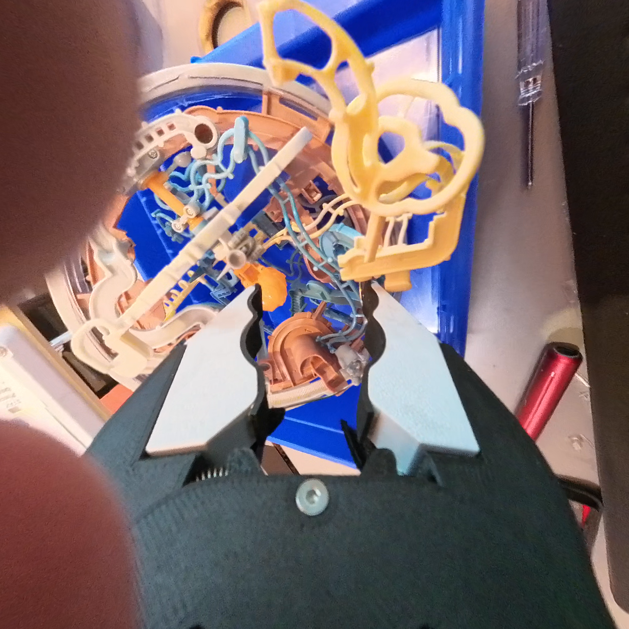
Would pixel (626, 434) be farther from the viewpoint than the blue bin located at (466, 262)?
yes

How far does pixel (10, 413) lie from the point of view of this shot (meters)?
0.242

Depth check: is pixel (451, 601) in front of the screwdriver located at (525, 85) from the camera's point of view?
yes

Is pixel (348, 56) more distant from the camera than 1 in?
yes

